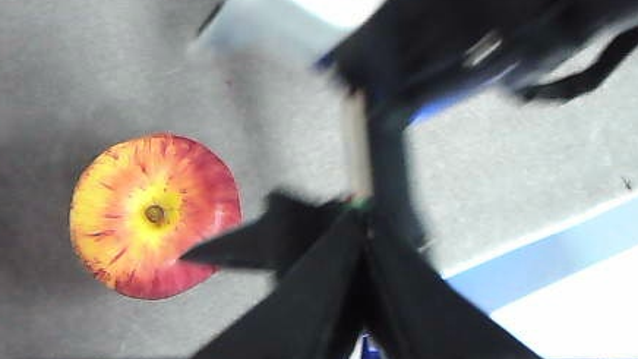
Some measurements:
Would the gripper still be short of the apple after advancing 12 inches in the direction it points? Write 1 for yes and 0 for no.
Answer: 0
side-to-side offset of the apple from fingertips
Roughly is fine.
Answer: left by 3 inches
